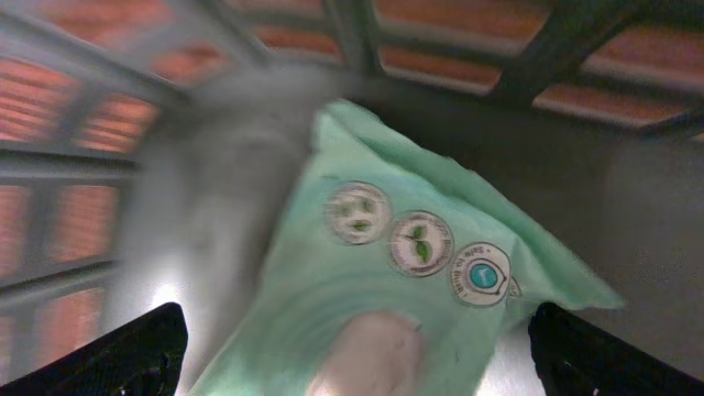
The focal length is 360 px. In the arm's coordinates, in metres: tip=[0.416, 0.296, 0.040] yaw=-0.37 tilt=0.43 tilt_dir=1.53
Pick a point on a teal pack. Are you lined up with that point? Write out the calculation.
Teal pack: pixel (404, 241)
Where the gripper would land: (351, 324)
Offset right in the picture ≈ 0.014 m
Offset up in the picture ≈ 0.025 m
Picture right, in the arm's axes = (cos(yaw), sin(yaw)) = (cos(-0.37), sin(-0.37)) = (0.932, -0.362)
Picture up, in the arm's axes = (-sin(yaw), cos(yaw)) = (0.362, 0.932)
Move = offset right × picture right + offset up × picture up = 0.014 × (0.932, -0.362) + 0.025 × (0.362, 0.932) = (0.022, 0.018) m
New position = tip + move = (0.416, 0.296) + (0.022, 0.018) = (0.438, 0.314) m
Distance to move = √(0.022² + 0.018²) = 0.028 m
Lined up (within 0.02 m)? 0.028 ≥ 0.02, so no
